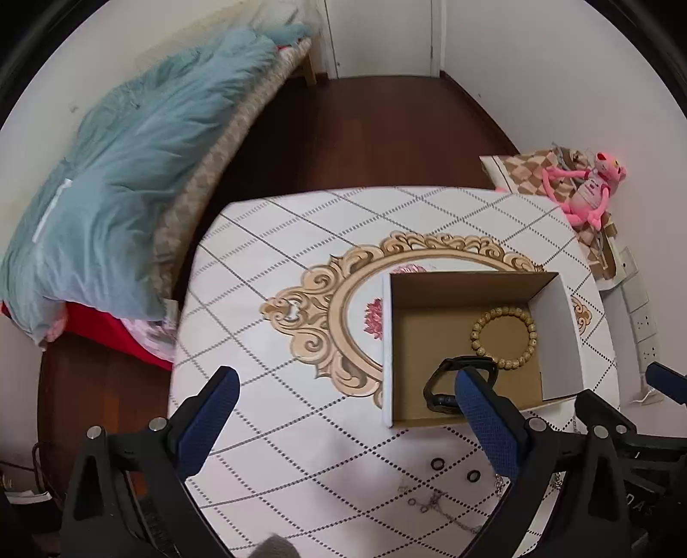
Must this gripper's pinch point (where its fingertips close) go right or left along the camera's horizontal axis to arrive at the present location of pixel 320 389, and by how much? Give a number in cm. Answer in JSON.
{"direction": "left", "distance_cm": 2.4}

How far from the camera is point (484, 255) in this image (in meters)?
0.29

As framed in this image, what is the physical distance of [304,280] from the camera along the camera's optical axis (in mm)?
304

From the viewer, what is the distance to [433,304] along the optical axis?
0.26 m

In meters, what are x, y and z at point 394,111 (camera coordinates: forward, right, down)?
(1.308, 0.302, -1.092)

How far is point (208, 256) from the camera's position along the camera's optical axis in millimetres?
339

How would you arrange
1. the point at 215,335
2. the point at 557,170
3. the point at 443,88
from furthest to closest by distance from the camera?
1. the point at 443,88
2. the point at 557,170
3. the point at 215,335

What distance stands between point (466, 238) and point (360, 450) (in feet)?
0.90

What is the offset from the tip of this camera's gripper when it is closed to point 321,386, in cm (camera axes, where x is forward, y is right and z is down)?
(11.7, -2.3, 5.9)

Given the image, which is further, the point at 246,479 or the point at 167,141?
the point at 167,141

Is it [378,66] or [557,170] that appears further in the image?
[378,66]

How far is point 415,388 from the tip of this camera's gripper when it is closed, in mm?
138

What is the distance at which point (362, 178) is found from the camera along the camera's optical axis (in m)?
1.03

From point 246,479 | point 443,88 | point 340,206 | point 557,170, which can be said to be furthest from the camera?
point 443,88

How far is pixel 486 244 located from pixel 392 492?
0.997 feet

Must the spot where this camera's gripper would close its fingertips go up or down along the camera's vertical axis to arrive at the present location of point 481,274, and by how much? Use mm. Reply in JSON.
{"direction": "up", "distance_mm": 50}

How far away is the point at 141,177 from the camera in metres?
0.30

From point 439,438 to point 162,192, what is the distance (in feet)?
1.74

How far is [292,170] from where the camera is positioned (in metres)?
1.11

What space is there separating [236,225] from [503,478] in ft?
1.52

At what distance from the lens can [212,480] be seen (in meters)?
0.20

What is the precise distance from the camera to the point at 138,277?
0.29m

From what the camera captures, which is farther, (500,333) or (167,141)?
(167,141)

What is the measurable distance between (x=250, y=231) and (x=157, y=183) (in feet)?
0.70

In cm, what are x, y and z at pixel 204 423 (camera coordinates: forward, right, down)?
(7.4, -4.9, 4.6)

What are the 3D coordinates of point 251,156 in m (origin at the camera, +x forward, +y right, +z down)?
(1.215, -0.501, -0.725)

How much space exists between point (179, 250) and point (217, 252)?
168 mm
